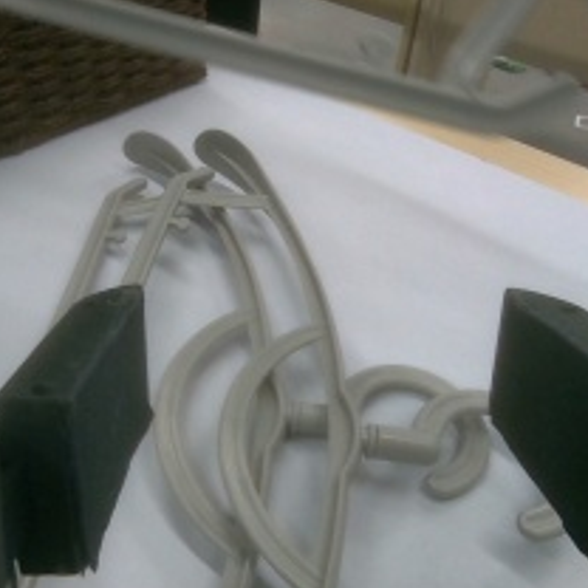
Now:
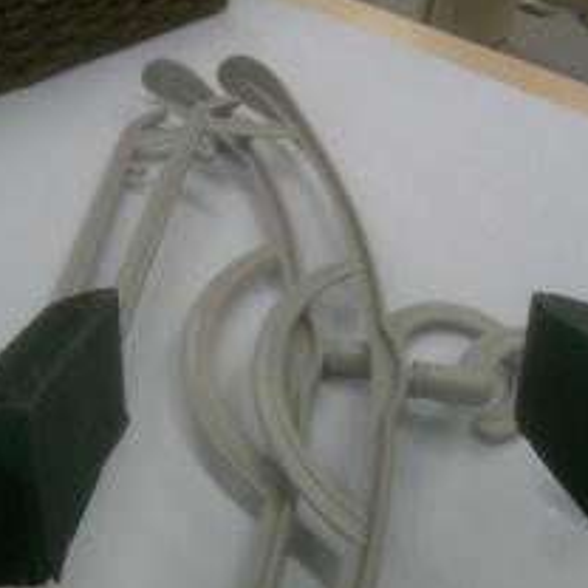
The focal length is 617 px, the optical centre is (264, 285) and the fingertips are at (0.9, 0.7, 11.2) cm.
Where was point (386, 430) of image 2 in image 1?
[340, 487]
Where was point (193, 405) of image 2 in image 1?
[164, 468]
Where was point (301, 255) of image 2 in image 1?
[267, 322]
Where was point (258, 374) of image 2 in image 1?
[224, 434]
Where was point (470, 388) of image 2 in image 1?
[421, 449]
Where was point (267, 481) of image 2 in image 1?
[230, 540]
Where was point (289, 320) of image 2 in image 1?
[255, 383]
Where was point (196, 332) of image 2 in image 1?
[168, 395]
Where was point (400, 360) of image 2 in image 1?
[354, 421]
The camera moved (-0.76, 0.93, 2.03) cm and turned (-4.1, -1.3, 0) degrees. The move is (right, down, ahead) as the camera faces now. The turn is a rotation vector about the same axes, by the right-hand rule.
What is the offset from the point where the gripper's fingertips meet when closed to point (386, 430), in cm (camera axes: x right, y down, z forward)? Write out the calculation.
Match in image 1: (340, 487)
Lens distortion: small
Without the rotation = (340, 487) rotated by (4.1, 1.3, 0) degrees = (353, 440)
Shift in x = 353 - 386 = -33 px
Pixels from centre = 353 - 264 = 89 px
Depth = (focal length × move right - pixels from centre × move ahead) / shift = (617 × (-0.76) - 89 × 2.03) / (-33) = (-468.92 - 180.67) / (-33) = -649.59 / (-33) = 19.7 cm
Right of the camera = (x - centre x) × depth / focal length = (386 - 264) × 19.7 / 617 = 3.9 cm
Down from the camera = (y - centre y) × depth / focal length = (430 - 285) × 19.7 / 617 = 4.6 cm
From the fingertips = (right, down, depth) - fingertips = (3.9, 4.6, 19.7) - (0.9, 0.7, 11.2) = (3.0, 3.9, 8.5) cm
If I closed now, would that point be between the fingertips? no
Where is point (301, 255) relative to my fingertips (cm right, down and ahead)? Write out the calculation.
Match in image 1: (267, 322)
Lens distortion: small
Without the rotation = (267, 322) rotated by (4.1, 1.3, 0) degrees = (281, 278)
Shift in y = 278 - 255 = 23 px
Pixels from centre = 278 - 285 = -7 px
Depth = (focal length × move down - pixels from centre × move ahead) / shift = (617 × 0.93 - (-7) × 2.03) / 23 = (573.81 - (-14.21)) / 23 = 588.02 / 23 = 25.6 cm
Right of the camera = (x - centre x) × depth / focal length = (301 - 264) × 25.6 / 617 = 1.5 cm
Down from the camera = (y - centre y) × depth / focal length = (255 - 285) × 25.6 / 617 = -1.2 cm
From the fingertips = (right, down, depth) - fingertips = (1.5, -1.2, 25.6) - (0.9, 0.7, 11.2) = (0.6, -1.9, 14.4) cm
If I closed now, would that point be between the fingertips? no
